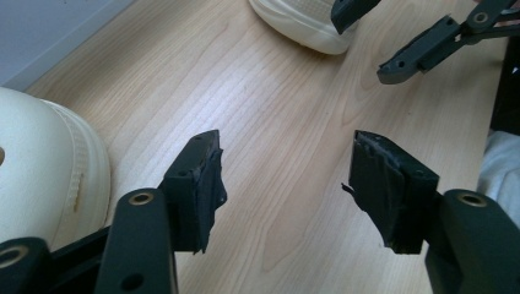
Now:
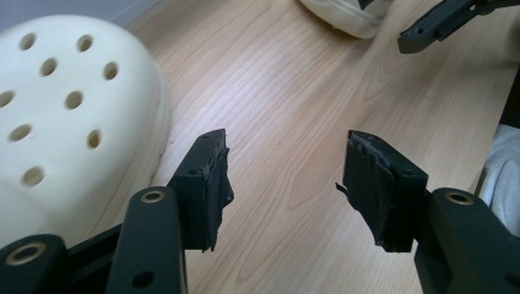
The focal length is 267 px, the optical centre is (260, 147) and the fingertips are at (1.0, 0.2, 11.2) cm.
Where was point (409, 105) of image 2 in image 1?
[392, 124]
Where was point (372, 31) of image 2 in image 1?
[343, 45]
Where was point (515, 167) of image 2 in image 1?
[516, 180]
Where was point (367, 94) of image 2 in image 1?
[344, 118]
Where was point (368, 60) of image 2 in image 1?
[343, 78]
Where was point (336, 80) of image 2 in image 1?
[309, 104]
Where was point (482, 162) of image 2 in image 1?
[478, 178]
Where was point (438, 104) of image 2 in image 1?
[423, 120]
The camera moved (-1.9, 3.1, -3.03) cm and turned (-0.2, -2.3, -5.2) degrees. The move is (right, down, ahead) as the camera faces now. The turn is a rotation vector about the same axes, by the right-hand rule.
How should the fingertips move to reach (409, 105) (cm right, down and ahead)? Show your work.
Same point in image 1: (392, 124)
Lens distortion: small
Without the rotation = (392, 124) rotated by (0.2, 2.3, 5.2) degrees = (407, 135)
Shift in y = 135 − 105 = 30 px
Pixels from centre = 135 − 147 = -12 px
Depth = (focal length × move down − pixels from centre × move ahead) / shift = (267 × 3.1 − (-12) × (-3.03)) / 30 = (827.7 − 36.36) / 30 = 791.34 / 30 = 26.4 cm
Right of the camera = (x − centre x) × depth / focal length = (409 − 260) × 26.4 / 267 = 14.7 cm
Down from the camera = (y − centre y) × depth / focal length = (105 − 147) × 26.4 / 267 = -4.2 cm
From the fingertips = (right, down, depth) − fingertips = (14.7, -4.2, 26.4) − (1.0, 0.2, 11.2) = (13.7, -4.4, 15.2) cm
Is that point where the fingertips would close? no
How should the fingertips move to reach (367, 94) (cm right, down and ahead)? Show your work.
Same point in image 1: (344, 118)
Lens distortion: small
Without the rotation = (344, 118) rotated by (0.2, 2.3, 5.2) degrees = (358, 125)
Shift in y = 125 − 94 = 31 px
Pixels from centre = 125 − 147 = -22 px
Depth = (focal length × move down − pixels from centre × move ahead) / shift = (267 × 3.1 − (-22) × (-3.03)) / 31 = (827.7 − 66.66) / 31 = 761.04 / 31 = 24.5 cm
Right of the camera = (x − centre x) × depth / focal length = (367 − 260) × 24.5 / 267 = 9.8 cm
Down from the camera = (y − centre y) × depth / focal length = (94 − 147) × 24.5 / 267 = -4.9 cm
From the fingertips = (right, down, depth) − fingertips = (9.8, -4.9, 24.5) − (1.0, 0.2, 11.2) = (8.8, -5.1, 13.3) cm
Is that point where the fingertips would close? no
